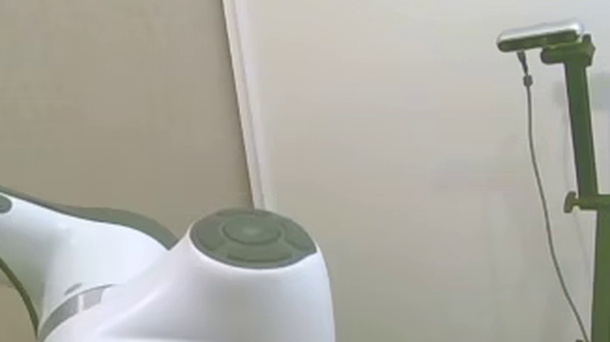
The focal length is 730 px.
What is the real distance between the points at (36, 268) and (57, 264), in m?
0.01
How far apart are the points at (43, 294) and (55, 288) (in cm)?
2.8
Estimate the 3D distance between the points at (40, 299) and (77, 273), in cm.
5.6
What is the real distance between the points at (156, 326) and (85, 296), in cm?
5.7
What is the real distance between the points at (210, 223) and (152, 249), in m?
0.08
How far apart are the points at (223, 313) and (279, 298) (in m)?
0.03
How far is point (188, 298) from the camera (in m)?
0.40
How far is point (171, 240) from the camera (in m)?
0.51
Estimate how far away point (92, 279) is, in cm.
43.7
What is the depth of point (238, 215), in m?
0.43
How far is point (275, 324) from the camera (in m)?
0.40
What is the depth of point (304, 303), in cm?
40.6
